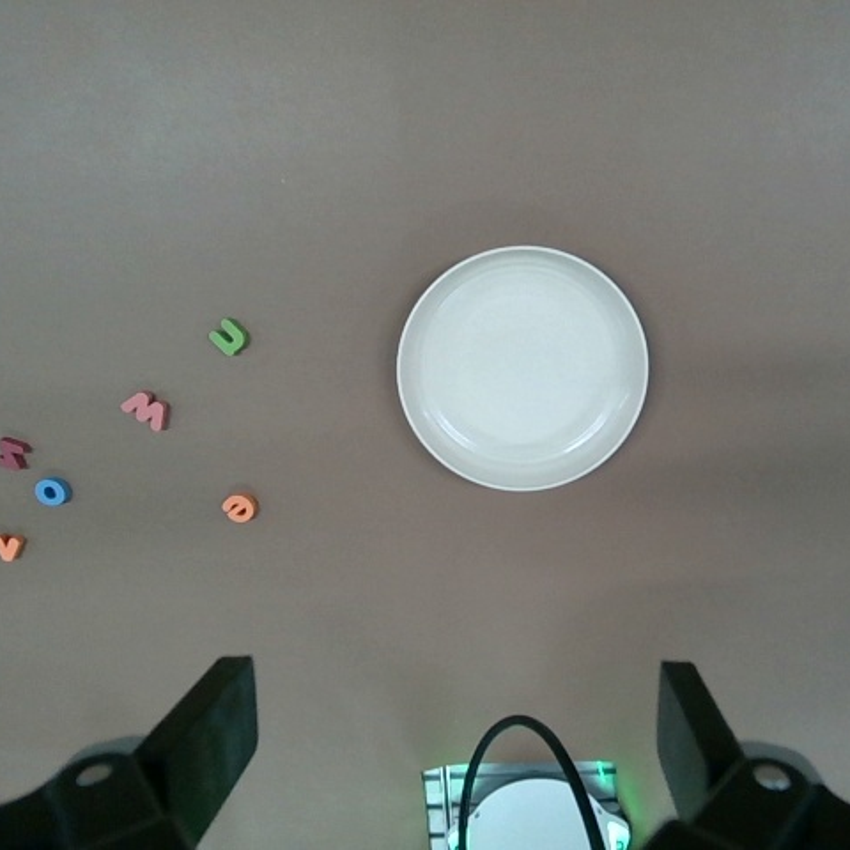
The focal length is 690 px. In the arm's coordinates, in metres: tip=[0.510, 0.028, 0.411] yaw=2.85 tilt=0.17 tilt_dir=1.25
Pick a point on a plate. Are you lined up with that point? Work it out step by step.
Plate: pixel (523, 349)
Where the gripper would land: (492, 359)
Gap right in the image ≈ 0.025 m
Gap up in the image ≈ 0.007 m
Image right, in the arm's axes = (cos(yaw), sin(yaw)) = (cos(2.85), sin(2.85)) = (-0.958, 0.287)
Image up, in the arm's axes = (-sin(yaw), cos(yaw)) = (-0.287, -0.958)
Move = gap right * image right + gap up * image up = 0.025 * (-0.958, 0.287) + 0.007 * (-0.287, -0.958) = (-0.026, 0.000) m
New position = tip + move = (0.510, 0.028) + (-0.026, 0.000) = (0.484, 0.028) m
Distance to move = sqrt((-0.026)^2 + 0.000^2) = 0.026 m
Lined up (within 0.02 m)? 0.026 >= 0.02, so no
